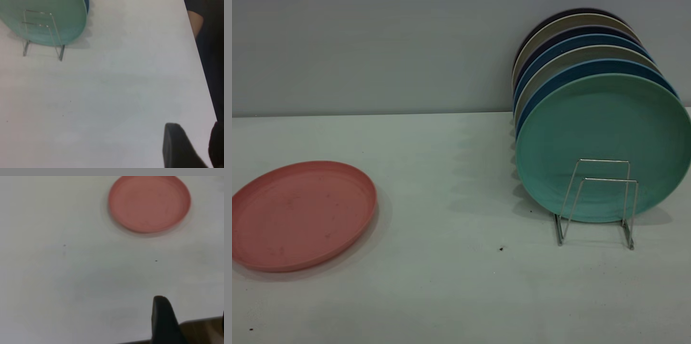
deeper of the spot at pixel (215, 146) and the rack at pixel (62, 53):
rack at pixel (62, 53)
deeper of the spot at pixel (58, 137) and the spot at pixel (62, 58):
spot at pixel (62, 58)
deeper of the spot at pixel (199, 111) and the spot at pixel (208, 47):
spot at pixel (208, 47)
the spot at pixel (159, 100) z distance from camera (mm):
485
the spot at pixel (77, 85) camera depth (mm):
481
